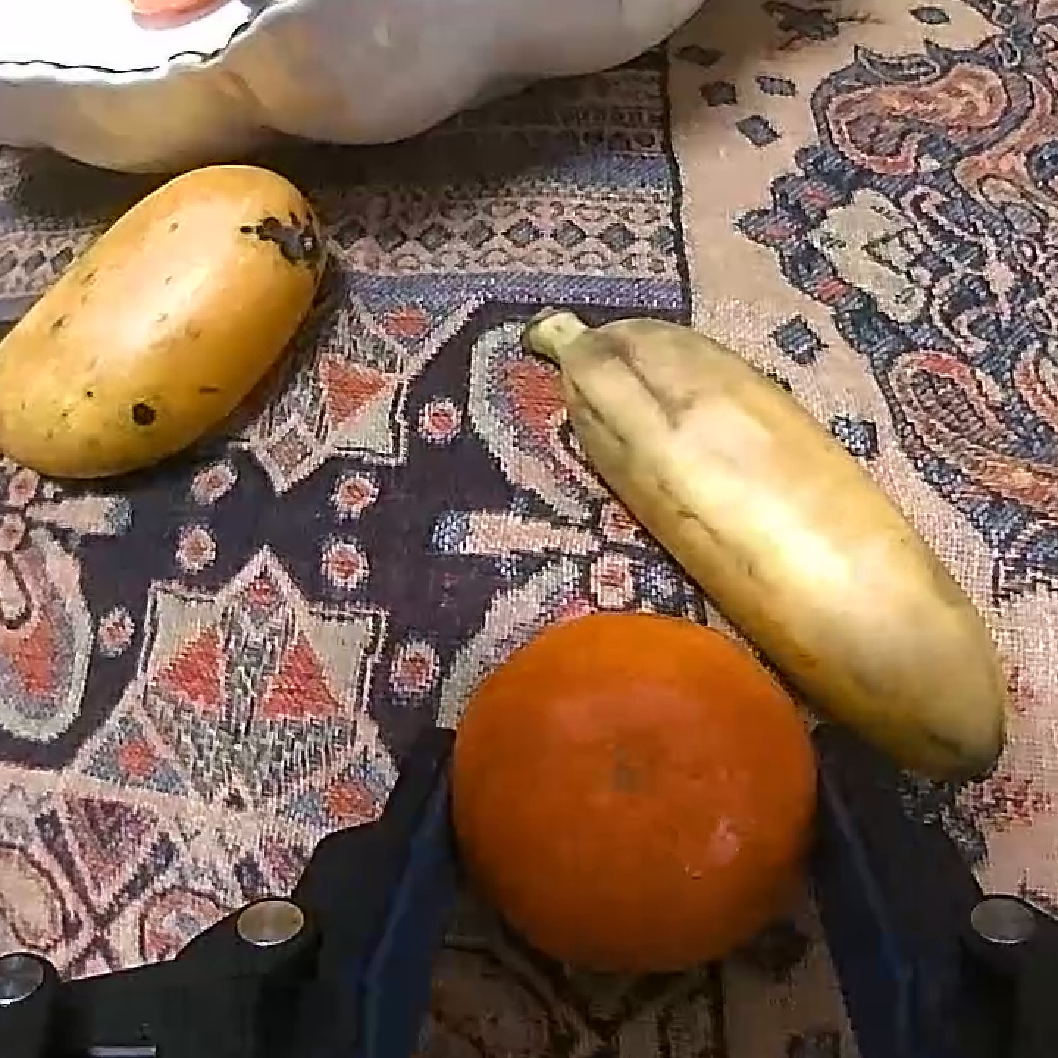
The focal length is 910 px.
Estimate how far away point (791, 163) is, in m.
0.19
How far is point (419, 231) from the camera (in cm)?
18.4
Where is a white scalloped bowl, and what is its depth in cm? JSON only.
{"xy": [27, 38], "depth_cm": 19.3}
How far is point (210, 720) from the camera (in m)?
0.14
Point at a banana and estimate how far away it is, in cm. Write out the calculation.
Position in the image: (711, 457)
Opposite edges: (707, 592), (854, 458)
Span in pixels = √((854 - 707)² + (592 - 458)²) = 199 px
Actual span ≈ 2.9 cm
Distance from the camera = focal length × actual span / span in pixels = 910 × 2.9 / 199 = 13.3 cm
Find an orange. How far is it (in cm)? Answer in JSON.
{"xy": [631, 775], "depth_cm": 9.7}
